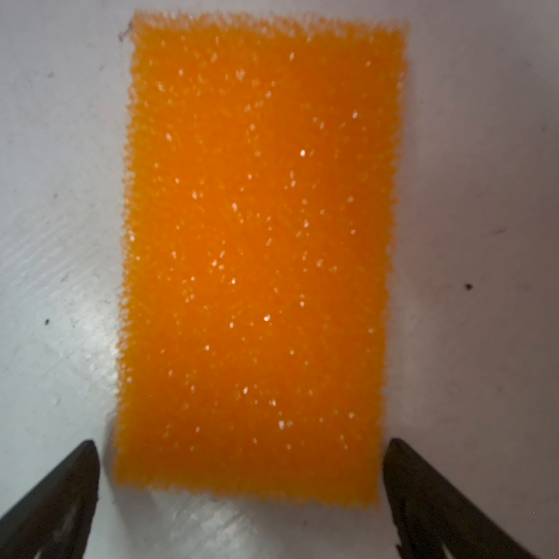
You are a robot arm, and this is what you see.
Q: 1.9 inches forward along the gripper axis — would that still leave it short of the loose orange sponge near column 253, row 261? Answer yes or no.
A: No
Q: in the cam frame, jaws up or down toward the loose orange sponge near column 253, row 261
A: Up
